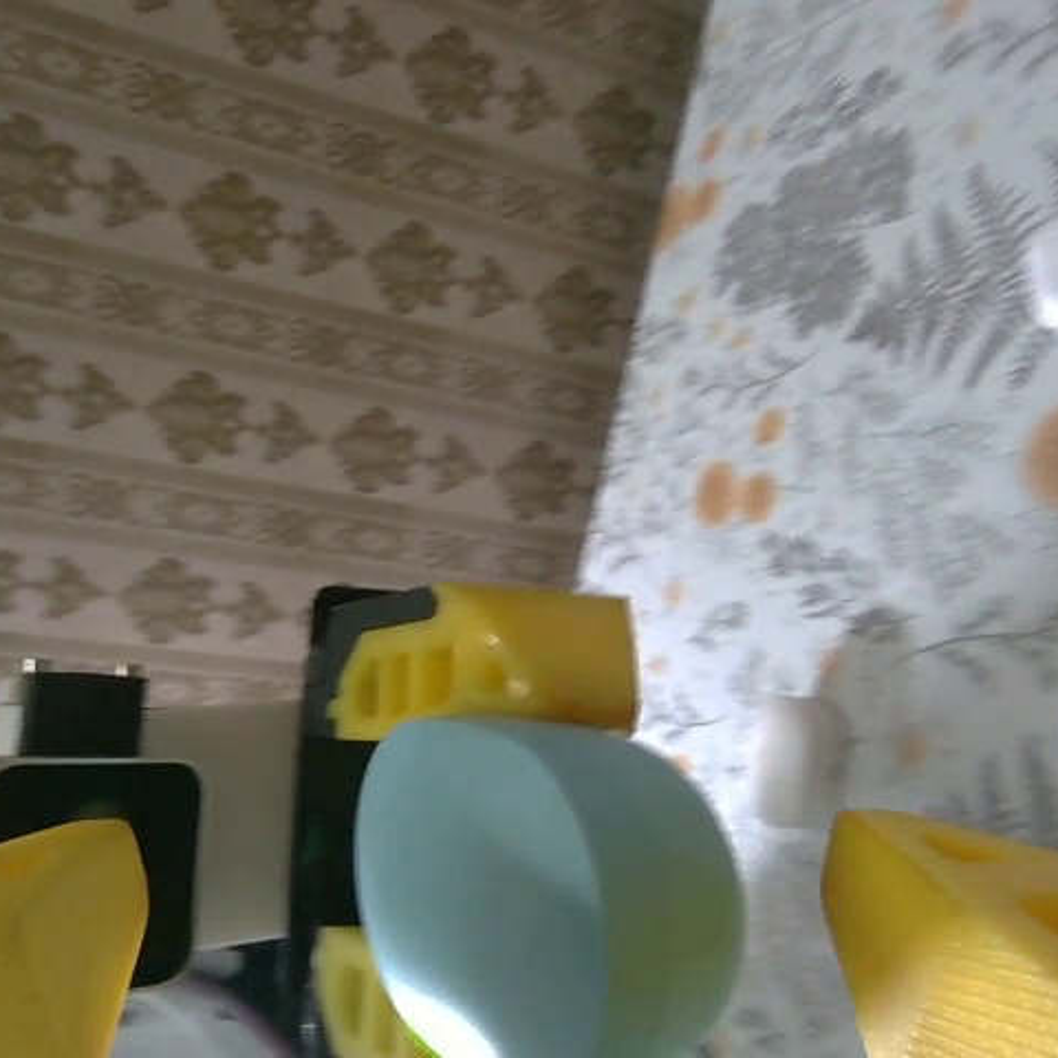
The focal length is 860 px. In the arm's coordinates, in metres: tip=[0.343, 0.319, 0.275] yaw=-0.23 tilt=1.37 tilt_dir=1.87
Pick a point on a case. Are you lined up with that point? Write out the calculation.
Case: pixel (545, 882)
Spot straight below the gripper: (509, 858)
Gap right in the image ≈ 0.004 m
Gap up in the image ≈ -0.003 m
Image right, in the arm's axes = (cos(yaw), sin(yaw)) = (cos(-0.23), sin(-0.23)) = (0.974, -0.228)
Image up, in the arm's axes = (-sin(yaw), cos(yaw)) = (0.228, 0.974)
Move = gap right · image right + gap up · image up = 0.004 · (0.974, -0.228) + (-0.003) · (0.228, 0.974) = (0.003, -0.004) m
Goal = tip + move = (0.343, 0.319) + (0.003, -0.004) = (0.346, 0.315) m
Length of the move = √(0.003² + (-0.004)²) = 0.005 m
Lined up (within 0.02 m)? 0.005 < 0.02, so yes
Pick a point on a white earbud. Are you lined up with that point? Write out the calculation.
White earbud: pixel (794, 761)
Spot straight below the gripper: (509, 858)
Gap right in the image ≈ -0.214 m (measured in the arm's xy plane; from this camera angle, the point appears right of the landing spot)
Gap up in the image ≈ 0.098 m
Image right, in the arm's axes = (cos(yaw), sin(yaw)) = (cos(-0.23), sin(-0.23)) = (0.974, -0.228)
Image up, in the arm's axes = (-sin(yaw), cos(yaw)) = (0.228, 0.974)
Move = gap right · image right + gap up · image up = -0.214 · (0.974, -0.228) + 0.098 · (0.228, 0.974) = (-0.186, 0.144) m
Goal = tip + move = (0.343, 0.319) + (-0.186, 0.144) = (0.157, 0.463) m
Length of the move = √((-0.186)² + 0.144²) = 0.235 m
Lined up (within 0.02 m)? 0.235 ≥ 0.02, so no
